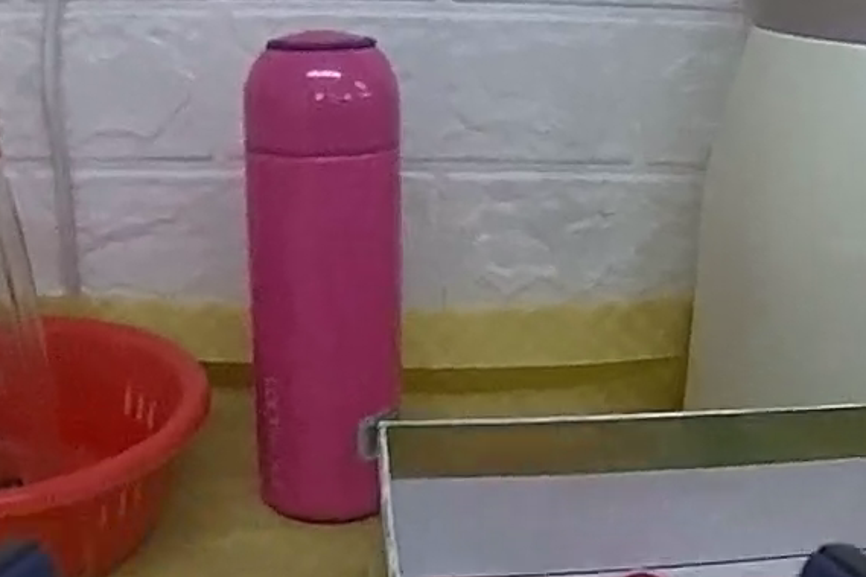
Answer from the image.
Query: Which side of centre would the orange basket located at <128, 393> appear on in a copy of this photo wrongly mirrored left-to-right once, left or right?
Result: right
Query: Imagine arms parked at each side of the frame. Which arm, left or right, would need to stretch more to reach the orange basket located at <128, 393>?
Result: right
